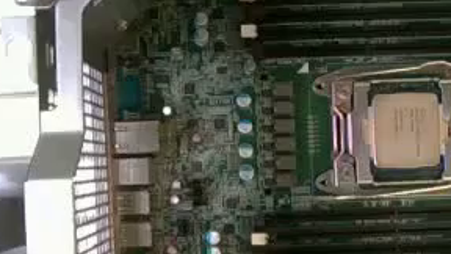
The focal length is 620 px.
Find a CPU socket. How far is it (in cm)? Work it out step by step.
Pixel: (403, 121)
Opposite edges: (400, 66), (404, 194)
Size in pixels = sqrt((404 - 400)^2 + (194 - 66)^2) = 128 px
Real size: about 7.4 cm
Depth = focal length * real size / size in pixels = 620 * 7.4 / 128 = 35.8 cm
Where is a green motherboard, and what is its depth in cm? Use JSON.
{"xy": [240, 107], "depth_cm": 35.5}
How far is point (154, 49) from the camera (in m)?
0.36
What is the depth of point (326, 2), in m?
0.35
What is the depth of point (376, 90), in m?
0.35
